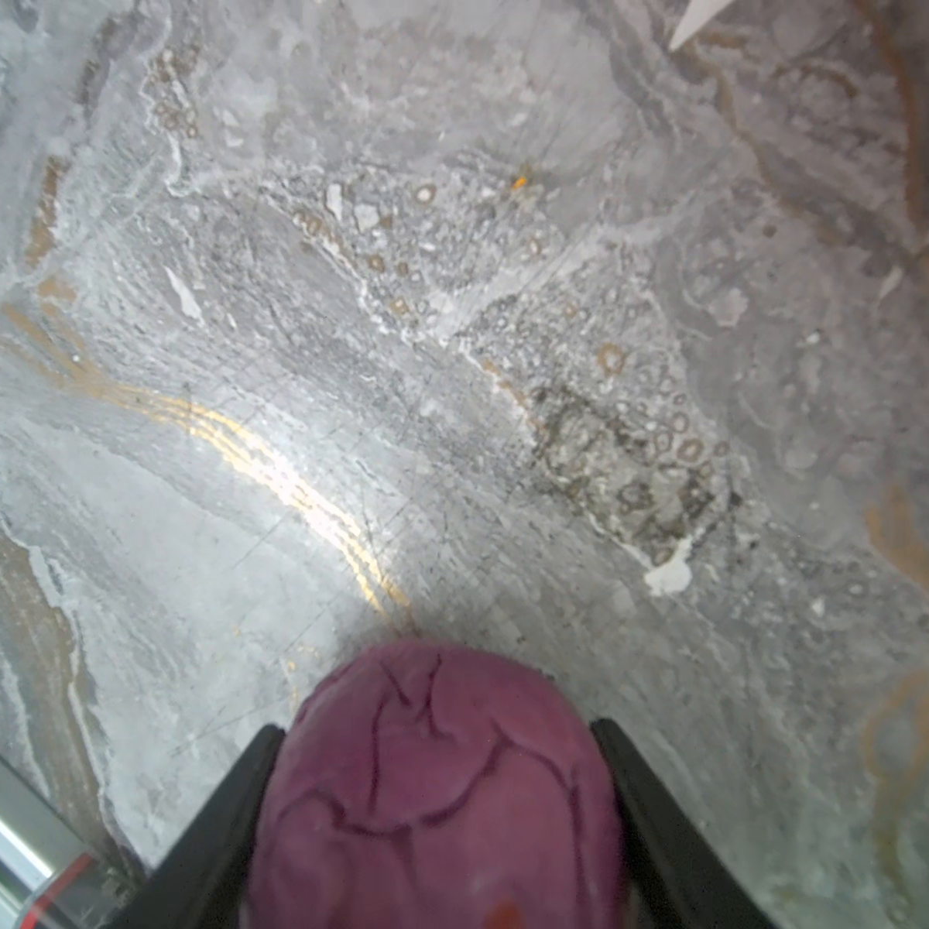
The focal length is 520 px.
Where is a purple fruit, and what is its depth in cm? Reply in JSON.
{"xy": [441, 817], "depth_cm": 6.9}
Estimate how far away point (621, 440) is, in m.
0.10
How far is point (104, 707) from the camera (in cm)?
12.7
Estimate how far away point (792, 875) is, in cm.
9.7
